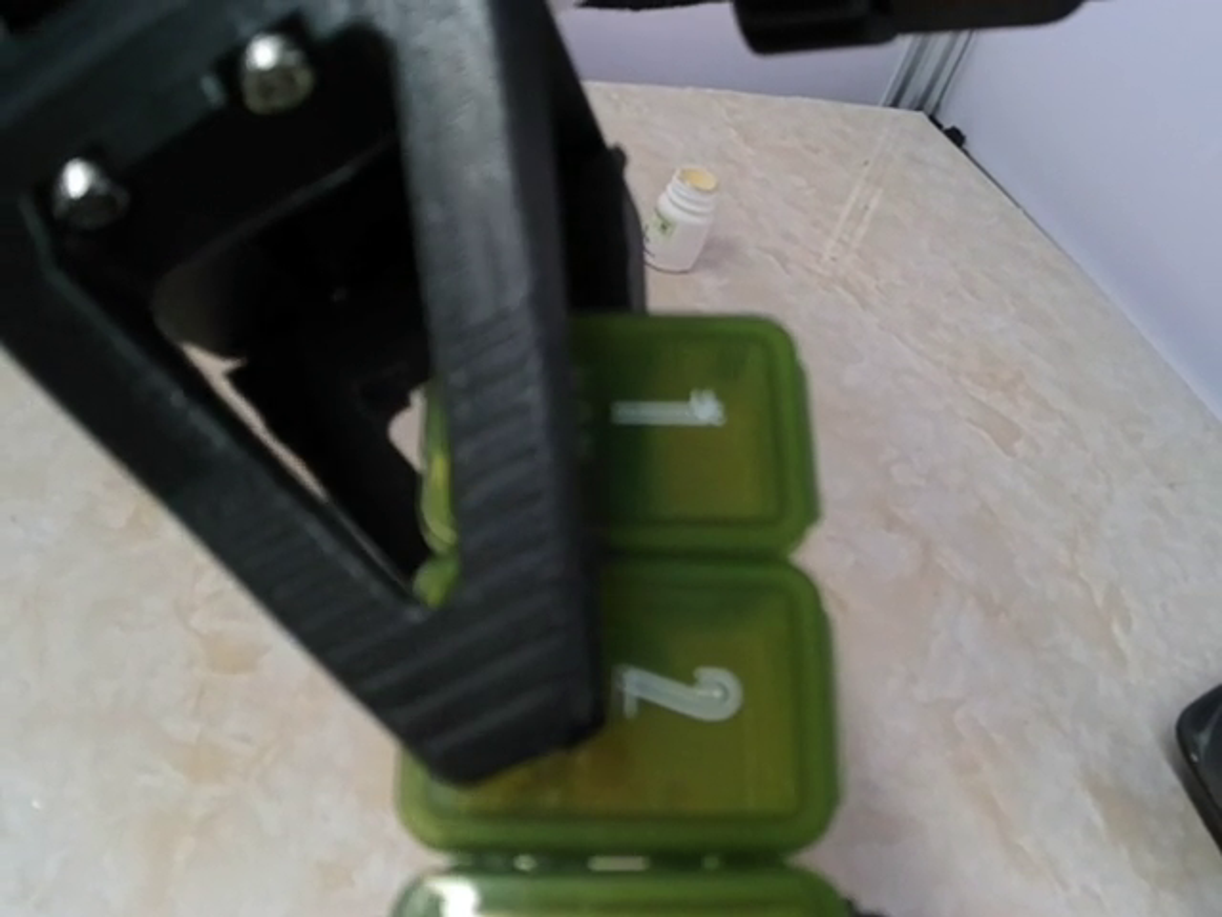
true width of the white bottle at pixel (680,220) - 0.03 m
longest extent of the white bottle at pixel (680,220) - 0.06 m
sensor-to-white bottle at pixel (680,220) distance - 0.47 m
